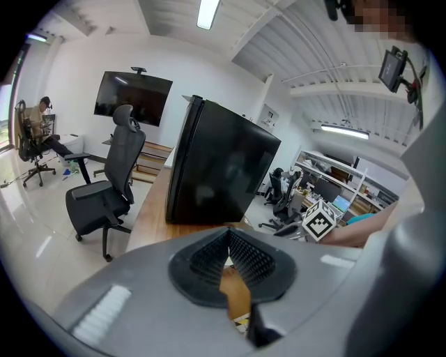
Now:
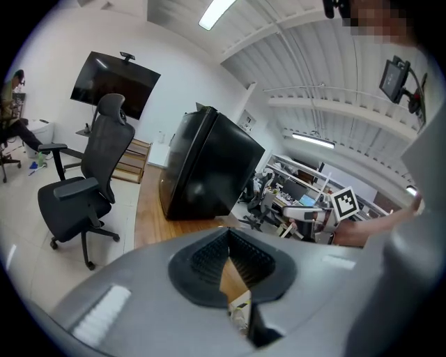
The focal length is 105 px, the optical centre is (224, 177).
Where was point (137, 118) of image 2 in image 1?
[157, 124]
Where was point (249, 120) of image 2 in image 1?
[272, 115]
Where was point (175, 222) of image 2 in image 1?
[175, 225]
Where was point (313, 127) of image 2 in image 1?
[342, 115]
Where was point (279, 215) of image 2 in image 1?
hidden
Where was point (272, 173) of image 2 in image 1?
[300, 172]
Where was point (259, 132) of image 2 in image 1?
[284, 127]
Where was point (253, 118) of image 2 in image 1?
[275, 112]
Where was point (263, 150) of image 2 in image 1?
[278, 141]
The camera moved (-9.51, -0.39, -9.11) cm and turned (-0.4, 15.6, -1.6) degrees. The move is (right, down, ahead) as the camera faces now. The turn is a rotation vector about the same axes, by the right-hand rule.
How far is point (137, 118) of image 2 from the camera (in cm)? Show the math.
Match in image 1: (157, 124)
Lens distortion: too large to triangulate
Depth ~ 106.0 cm
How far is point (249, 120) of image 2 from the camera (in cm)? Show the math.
Match in image 1: (272, 115)
Lens distortion: too large to triangulate
Depth ~ 222.7 cm
